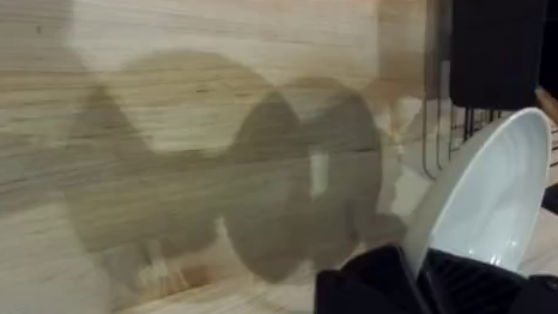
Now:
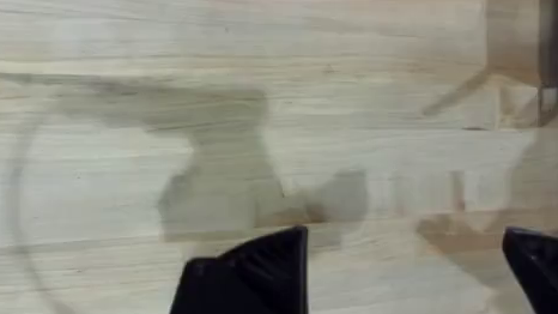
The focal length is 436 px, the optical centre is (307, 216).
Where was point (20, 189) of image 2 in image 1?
out of view
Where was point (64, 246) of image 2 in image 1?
out of view
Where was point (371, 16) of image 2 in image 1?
[253, 14]
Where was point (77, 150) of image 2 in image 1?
out of view
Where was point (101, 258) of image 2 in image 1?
out of view
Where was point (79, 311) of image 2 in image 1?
out of view
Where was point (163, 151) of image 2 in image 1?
out of view
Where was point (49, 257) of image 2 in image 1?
out of view
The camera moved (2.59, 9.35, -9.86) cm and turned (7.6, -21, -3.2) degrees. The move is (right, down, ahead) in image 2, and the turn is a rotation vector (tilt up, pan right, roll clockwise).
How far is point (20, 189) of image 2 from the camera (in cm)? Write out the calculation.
Match in image 1: out of view, so can't triangulate
Depth ≈ 35.6 cm
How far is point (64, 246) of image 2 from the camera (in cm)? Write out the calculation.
Match in image 1: out of view, so can't triangulate
Depth ≈ 37.0 cm
